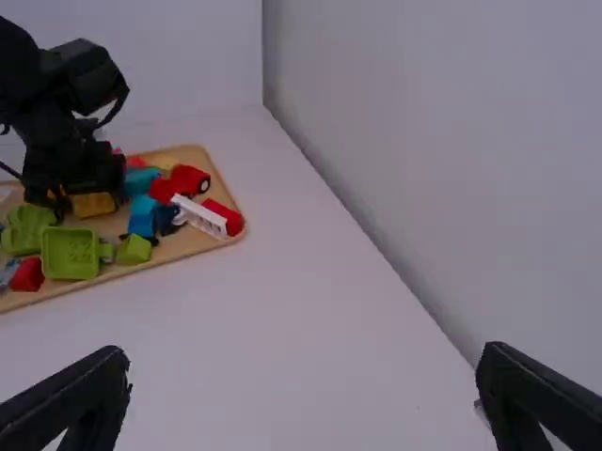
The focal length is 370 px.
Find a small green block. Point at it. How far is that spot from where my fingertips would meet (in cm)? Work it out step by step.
Where the fingertips would meet: pixel (304, 364), depth ≈ 9.5 cm
Small green block: pixel (134, 249), depth ≈ 48.7 cm
Forward = object depth − fingertip depth = 48.7 − 9.5 = 39.2 cm
Right of the fingertips ≈ -22.2 cm
Down from the fingertips ≈ -0.9 cm
Straight-line distance = √(forward² + right² + down²) = √(39.2² + (-22.2)² + (-0.9)²) = 45.1 cm
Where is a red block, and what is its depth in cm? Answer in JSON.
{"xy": [225, 213], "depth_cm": 53.7}
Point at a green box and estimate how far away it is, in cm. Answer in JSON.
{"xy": [70, 252], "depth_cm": 47.1}
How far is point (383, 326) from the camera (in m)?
0.468
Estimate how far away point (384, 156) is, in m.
0.535
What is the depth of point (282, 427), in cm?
37.4
